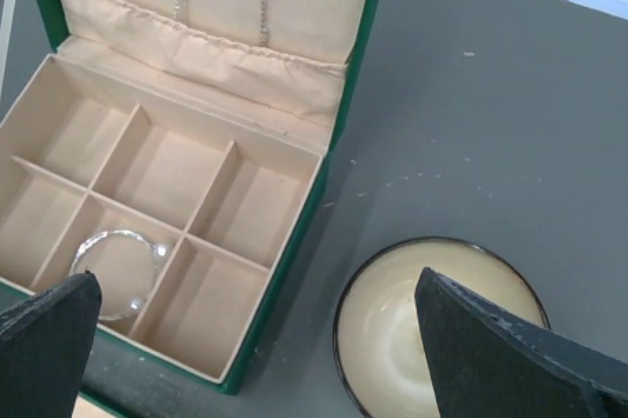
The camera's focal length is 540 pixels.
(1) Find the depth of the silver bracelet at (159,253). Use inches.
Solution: around 15.8 in
